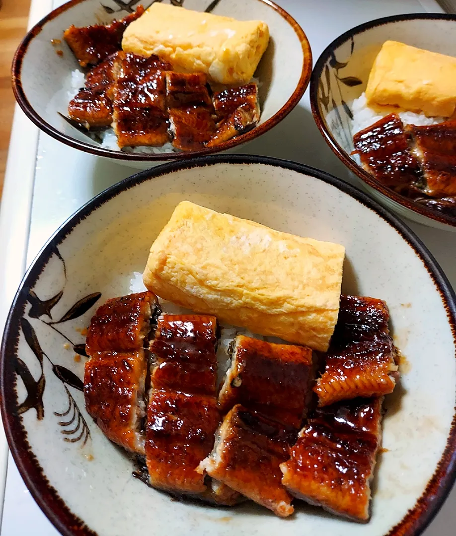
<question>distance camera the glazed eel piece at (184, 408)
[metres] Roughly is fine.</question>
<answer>The glazed eel piece at (184, 408) sits about 0.25 metres away.</answer>
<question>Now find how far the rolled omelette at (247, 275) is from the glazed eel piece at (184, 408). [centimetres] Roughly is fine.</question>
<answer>Estimated: 7 centimetres.</answer>
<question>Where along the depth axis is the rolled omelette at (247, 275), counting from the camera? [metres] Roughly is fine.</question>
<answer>The camera is 0.27 metres from the rolled omelette at (247, 275).</answer>
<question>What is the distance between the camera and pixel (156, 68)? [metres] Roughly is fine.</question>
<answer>Looks like 0.35 metres.</answer>
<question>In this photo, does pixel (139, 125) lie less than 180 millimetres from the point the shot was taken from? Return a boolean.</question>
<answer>False</answer>
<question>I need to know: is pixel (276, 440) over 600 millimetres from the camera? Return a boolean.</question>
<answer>False</answer>
